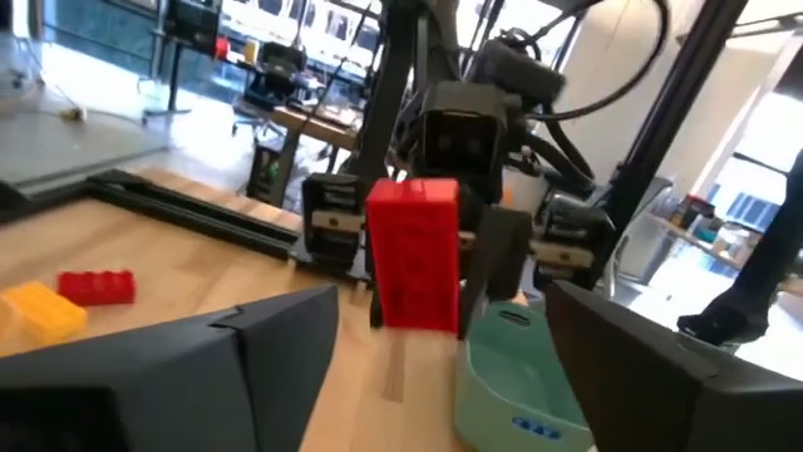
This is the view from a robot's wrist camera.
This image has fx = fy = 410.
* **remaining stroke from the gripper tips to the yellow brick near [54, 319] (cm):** 20.2
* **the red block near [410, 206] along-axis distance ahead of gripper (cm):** 4.4
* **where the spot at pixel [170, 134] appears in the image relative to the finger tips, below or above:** above
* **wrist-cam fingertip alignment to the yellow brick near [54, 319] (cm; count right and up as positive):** -31.4, -13.5
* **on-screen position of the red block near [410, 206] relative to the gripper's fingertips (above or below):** above
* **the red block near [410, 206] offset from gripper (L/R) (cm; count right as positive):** -0.8
